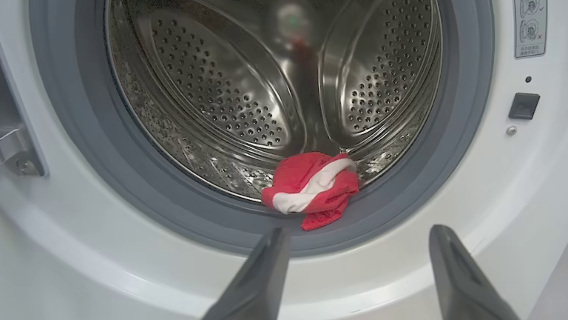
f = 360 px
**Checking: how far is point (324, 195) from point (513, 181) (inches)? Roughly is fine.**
7

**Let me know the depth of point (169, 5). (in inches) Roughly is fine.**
24

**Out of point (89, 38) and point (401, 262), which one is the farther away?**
point (401, 262)

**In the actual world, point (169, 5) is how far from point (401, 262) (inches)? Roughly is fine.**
20

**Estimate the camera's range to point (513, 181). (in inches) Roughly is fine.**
12

